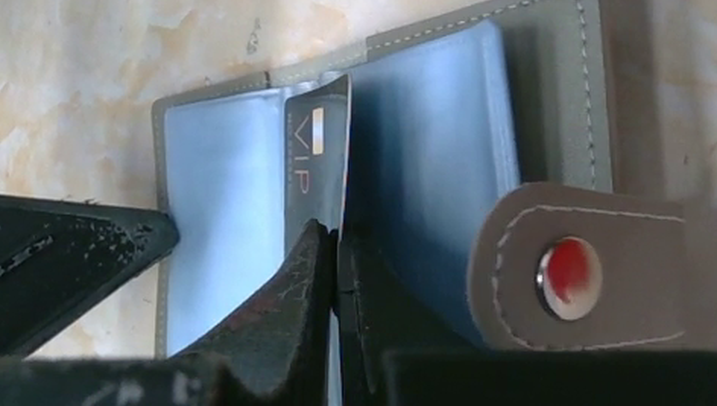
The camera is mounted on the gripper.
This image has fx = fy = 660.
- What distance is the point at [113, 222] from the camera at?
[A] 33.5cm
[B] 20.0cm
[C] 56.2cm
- B
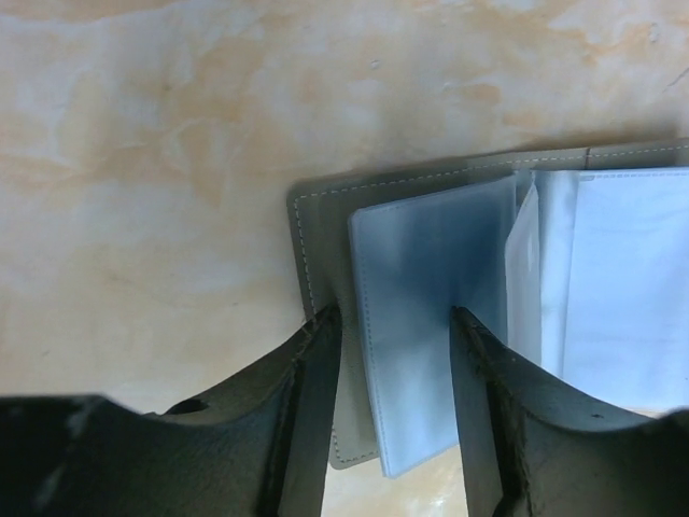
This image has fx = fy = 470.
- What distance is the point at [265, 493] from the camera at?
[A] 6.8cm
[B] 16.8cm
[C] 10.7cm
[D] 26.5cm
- A
